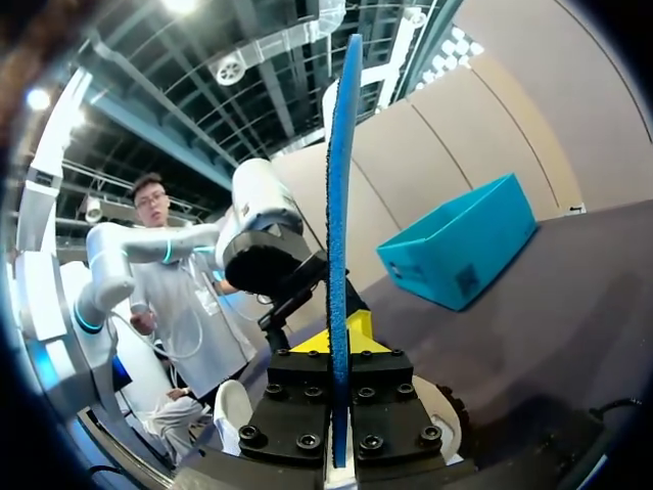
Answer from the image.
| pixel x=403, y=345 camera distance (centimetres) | 32.7 |
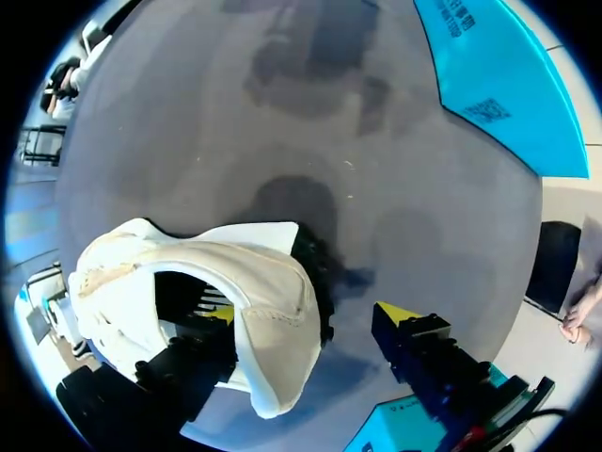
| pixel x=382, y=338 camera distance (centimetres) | 9.5 |
